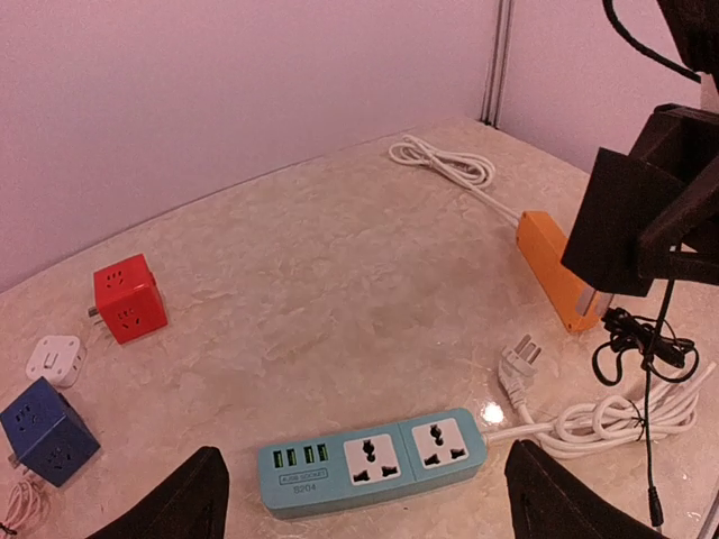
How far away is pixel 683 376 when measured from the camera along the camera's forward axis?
0.30 m

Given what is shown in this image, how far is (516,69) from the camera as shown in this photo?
75.5 centimetres

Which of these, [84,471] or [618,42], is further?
[618,42]

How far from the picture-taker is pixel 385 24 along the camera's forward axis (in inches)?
22.61

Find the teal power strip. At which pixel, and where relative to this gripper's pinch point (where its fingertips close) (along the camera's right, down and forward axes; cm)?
(376,460), offset (1.0, 7.8, 15.3)

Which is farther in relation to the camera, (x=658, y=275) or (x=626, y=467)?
(x=626, y=467)

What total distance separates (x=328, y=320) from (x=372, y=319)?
4.3 centimetres

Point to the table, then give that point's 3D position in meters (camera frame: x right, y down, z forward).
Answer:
[337,281], at (-0.025, 0.012, 0.424)

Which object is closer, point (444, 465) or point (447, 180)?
point (444, 465)

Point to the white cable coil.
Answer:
(629, 416)

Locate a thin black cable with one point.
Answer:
(648, 450)

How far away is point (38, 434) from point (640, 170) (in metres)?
0.39

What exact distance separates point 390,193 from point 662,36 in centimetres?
56.9

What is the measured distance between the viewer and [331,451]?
0.25m

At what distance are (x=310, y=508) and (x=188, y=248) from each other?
353 mm

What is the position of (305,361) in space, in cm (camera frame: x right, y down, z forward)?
(-5.0, 8.1, 34.7)

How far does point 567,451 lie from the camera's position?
0.876ft

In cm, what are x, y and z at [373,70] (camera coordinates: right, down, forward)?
(2.2, -34.0, 61.6)

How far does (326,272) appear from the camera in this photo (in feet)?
1.43

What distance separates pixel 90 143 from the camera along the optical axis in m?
0.41

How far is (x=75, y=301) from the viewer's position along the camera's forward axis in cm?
39.5
